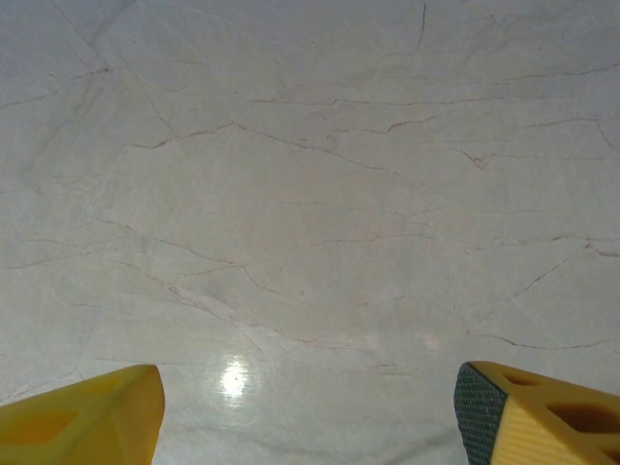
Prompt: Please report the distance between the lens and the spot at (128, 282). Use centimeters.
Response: 25.7 cm

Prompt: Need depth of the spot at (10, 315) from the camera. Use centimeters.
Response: 26.8 cm

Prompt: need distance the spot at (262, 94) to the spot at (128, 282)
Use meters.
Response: 0.145 m

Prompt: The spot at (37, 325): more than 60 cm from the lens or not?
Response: nope

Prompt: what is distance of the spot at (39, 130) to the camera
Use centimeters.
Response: 24.6 cm

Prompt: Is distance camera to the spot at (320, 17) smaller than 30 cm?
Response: yep

